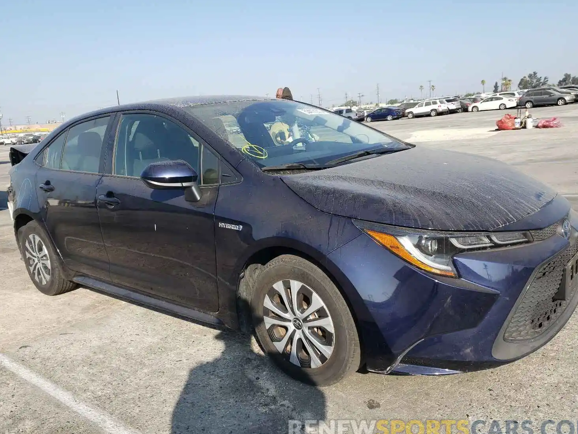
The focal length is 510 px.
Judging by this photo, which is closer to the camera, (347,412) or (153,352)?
(347,412)

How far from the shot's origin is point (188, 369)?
3183mm

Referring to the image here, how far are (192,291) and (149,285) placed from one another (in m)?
0.45

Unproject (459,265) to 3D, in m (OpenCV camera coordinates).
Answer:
(0.78, 0.22, 2.34)

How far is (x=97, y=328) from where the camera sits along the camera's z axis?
394cm

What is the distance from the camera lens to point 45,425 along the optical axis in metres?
2.72

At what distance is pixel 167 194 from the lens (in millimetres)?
3300

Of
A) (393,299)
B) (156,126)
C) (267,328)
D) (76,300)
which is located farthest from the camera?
(76,300)

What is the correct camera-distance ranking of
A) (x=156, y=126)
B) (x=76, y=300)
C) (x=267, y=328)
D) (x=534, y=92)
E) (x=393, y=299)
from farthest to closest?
(x=534, y=92) > (x=76, y=300) > (x=156, y=126) > (x=267, y=328) > (x=393, y=299)

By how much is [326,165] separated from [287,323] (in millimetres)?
992

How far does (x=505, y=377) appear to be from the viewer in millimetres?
2797

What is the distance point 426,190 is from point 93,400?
2.18m

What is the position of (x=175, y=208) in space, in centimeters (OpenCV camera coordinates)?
(-71, -5, 325)

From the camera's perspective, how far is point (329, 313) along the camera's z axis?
2603 millimetres

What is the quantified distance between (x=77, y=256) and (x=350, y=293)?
265 centimetres

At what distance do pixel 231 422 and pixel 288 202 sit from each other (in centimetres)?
117

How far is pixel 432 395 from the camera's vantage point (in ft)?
8.85

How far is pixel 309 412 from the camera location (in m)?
2.63

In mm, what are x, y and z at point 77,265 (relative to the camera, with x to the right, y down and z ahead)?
(-1735, 402, 4249)

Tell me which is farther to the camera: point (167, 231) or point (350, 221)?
point (167, 231)

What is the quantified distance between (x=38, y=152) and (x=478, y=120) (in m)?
28.4

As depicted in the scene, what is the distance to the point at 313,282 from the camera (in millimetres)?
2614
